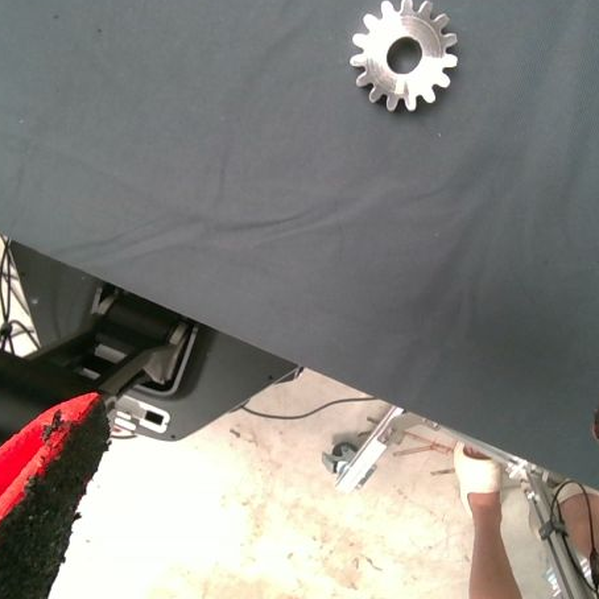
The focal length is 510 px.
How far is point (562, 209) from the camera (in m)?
0.286
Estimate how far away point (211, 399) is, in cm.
107.2
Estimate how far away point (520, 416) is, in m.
0.335
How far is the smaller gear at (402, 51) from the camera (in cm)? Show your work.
Actual size ≈ 4.9 cm
Edges: (382, 3), (422, 97)
Size in the image = √((422 - 382)² + (97 - 3)²) = 102 px
Depth = focal length · actual size / size in the image = 510 · 4.9 / 102 = 24.5 cm
